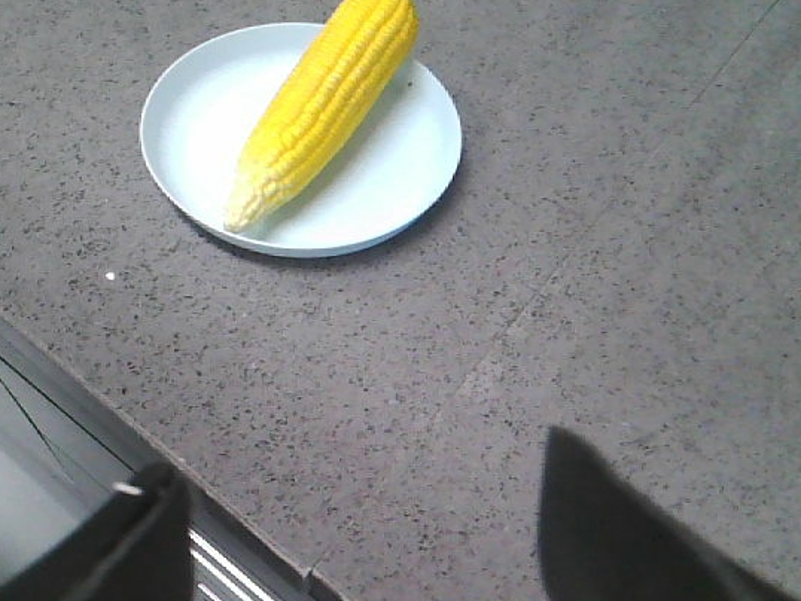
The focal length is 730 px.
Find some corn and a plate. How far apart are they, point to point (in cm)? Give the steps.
Corn: at (325, 97), depth ≈ 39.7 cm
Plate: at (206, 103), depth ≈ 45.3 cm
Gap across the image ≈ 7.7 cm
Depth gap = 45.3 - 39.7 = 5.6 cm
Distance = sqrt(gap across the image^2 + depth gap^2) = sqrt(7.7^2 + 5.6^2) = 9.5 cm
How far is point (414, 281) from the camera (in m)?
0.393
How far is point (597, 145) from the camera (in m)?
0.463
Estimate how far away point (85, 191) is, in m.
0.411
